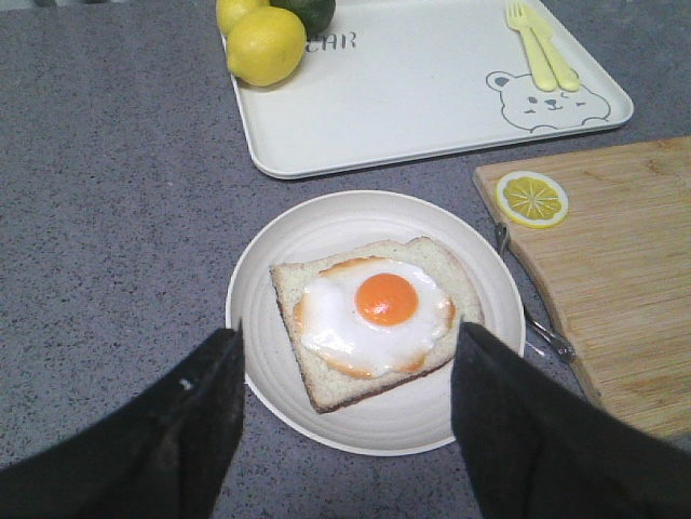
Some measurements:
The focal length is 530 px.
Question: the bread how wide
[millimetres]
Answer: around 133 millimeters

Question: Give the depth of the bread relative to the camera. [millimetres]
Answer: around 324 millimeters

